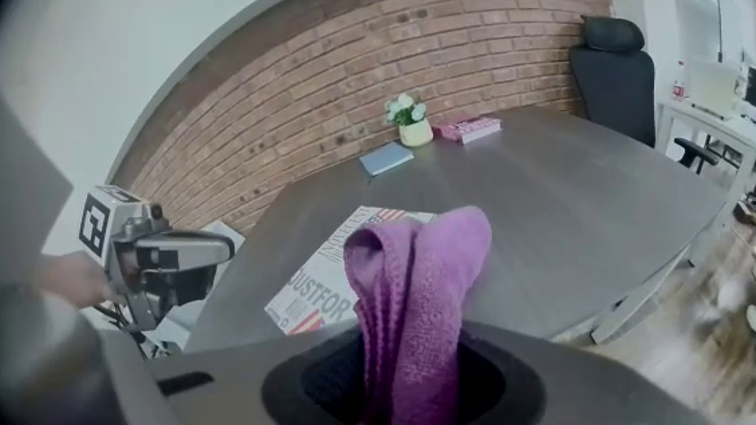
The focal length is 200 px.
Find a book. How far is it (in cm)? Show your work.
Pixel: (393, 154)
Opposite edges: (364, 167), (406, 148)
Apparent size = √((406 - 364)² + (167 - 148)²) = 46 px
Actual size ≈ 15.4 cm
Depth = focal length · actual size / apparent size = 200 · 15.4 / 46 = 67.0 cm
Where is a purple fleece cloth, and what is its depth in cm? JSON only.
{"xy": [410, 271], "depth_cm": 8.9}
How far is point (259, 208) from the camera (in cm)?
92.1
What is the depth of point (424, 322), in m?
0.07
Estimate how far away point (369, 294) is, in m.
0.09
